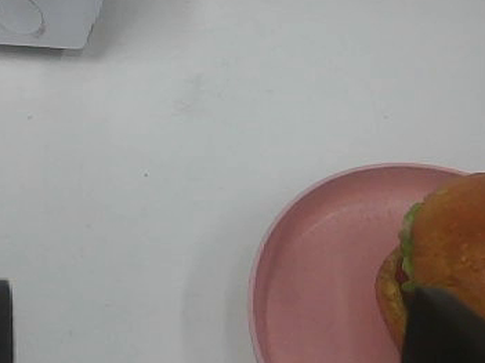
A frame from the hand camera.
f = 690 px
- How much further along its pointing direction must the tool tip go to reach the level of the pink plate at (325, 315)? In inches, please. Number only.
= 8.4
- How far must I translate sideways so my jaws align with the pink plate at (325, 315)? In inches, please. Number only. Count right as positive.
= +2.5
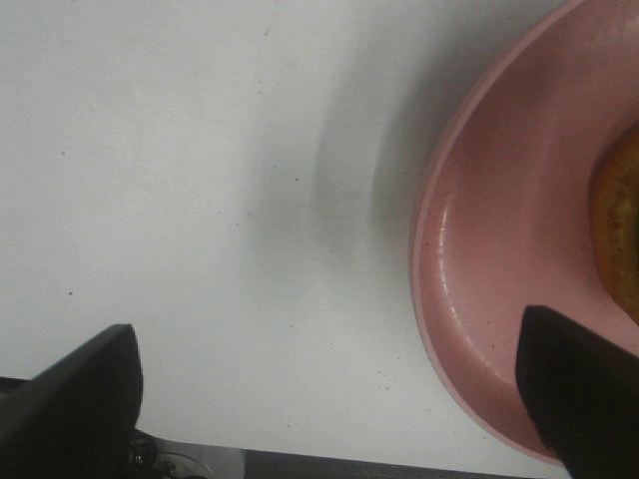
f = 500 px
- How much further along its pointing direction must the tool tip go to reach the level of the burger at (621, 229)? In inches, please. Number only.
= 2.8
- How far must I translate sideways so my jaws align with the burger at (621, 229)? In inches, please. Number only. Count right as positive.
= +4.5
